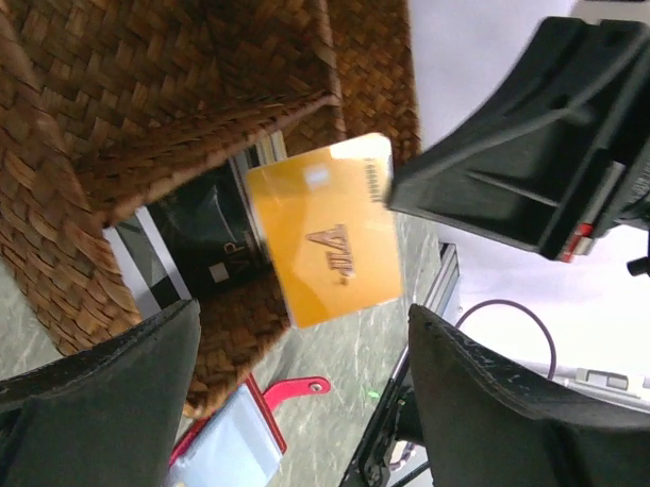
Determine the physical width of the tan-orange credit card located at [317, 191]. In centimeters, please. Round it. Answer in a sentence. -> The true width of the tan-orange credit card located at [317, 191] is 5 centimeters.
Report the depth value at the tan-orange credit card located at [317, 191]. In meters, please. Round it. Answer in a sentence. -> From the lens, the tan-orange credit card located at [317, 191] is about 0.18 meters away.
